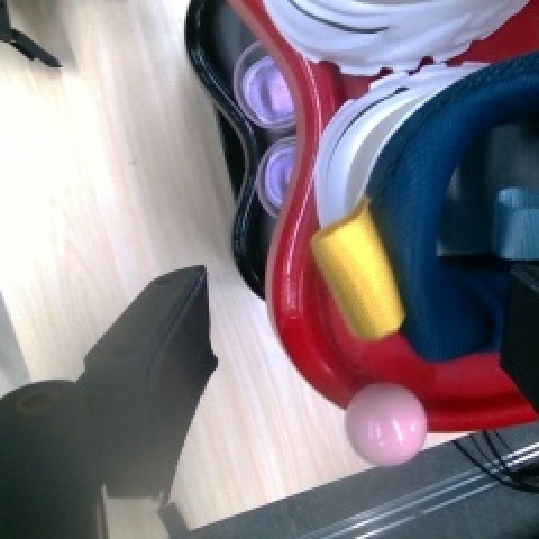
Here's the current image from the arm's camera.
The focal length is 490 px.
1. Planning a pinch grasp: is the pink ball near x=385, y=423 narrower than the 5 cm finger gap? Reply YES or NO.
YES
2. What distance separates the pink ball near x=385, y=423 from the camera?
17.6 cm
